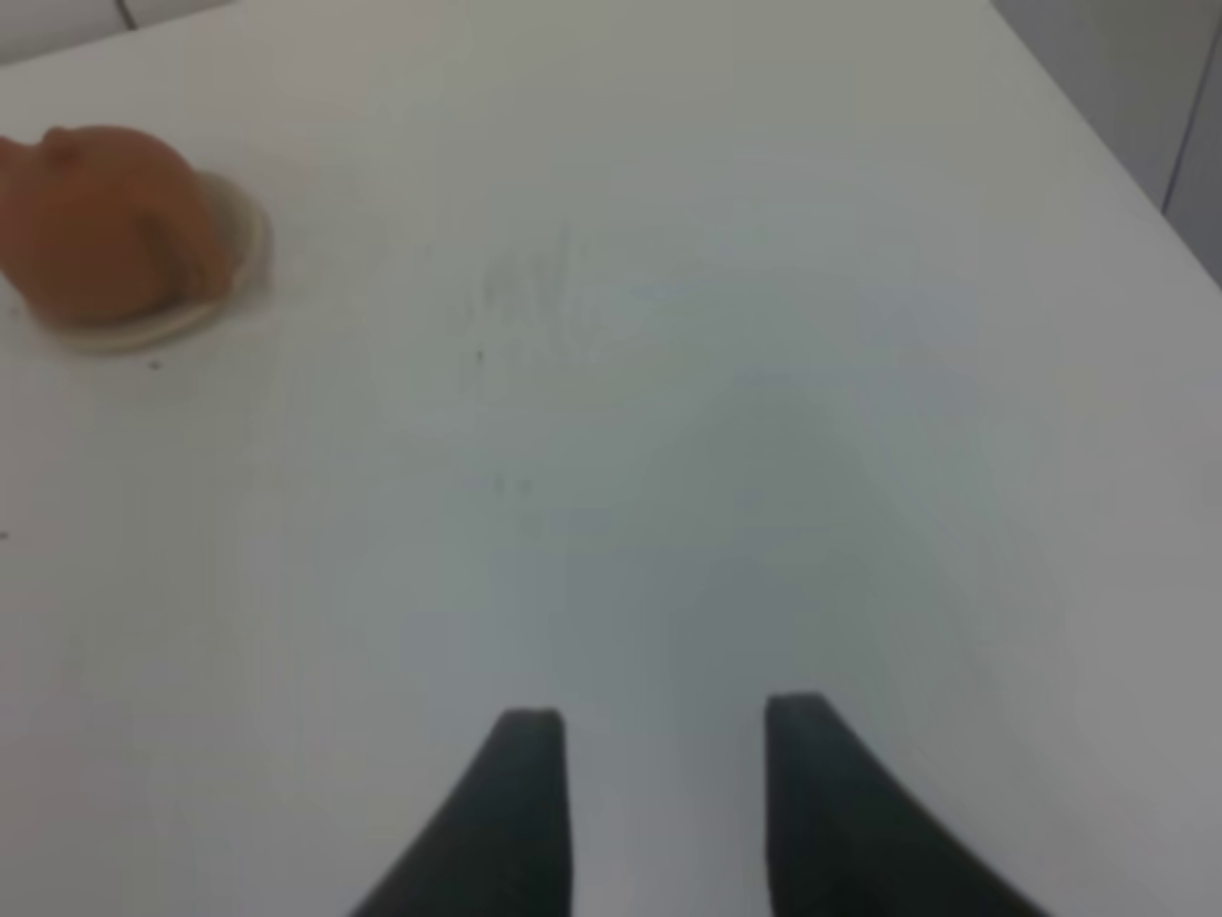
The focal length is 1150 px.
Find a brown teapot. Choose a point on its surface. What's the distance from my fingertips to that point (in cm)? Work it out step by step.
Where the fingertips would meet: at (652, 761), depth ≈ 12.0 cm
Brown teapot: at (111, 239), depth ≈ 47.4 cm
Forward = object depth - fingertip depth = 47.4 - 12.0 = 35.4 cm
Right of the fingertips ≈ -20.7 cm
Down from the fingertips ≈ -12.3 cm
Total distance = sqrt(forward^2 + right^2 + down^2) = sqrt(35.4^2 + (-20.7)^2 + (-12.3)^2) = 42.8 cm
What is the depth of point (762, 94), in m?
0.56
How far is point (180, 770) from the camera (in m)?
0.39
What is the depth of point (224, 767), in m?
0.39
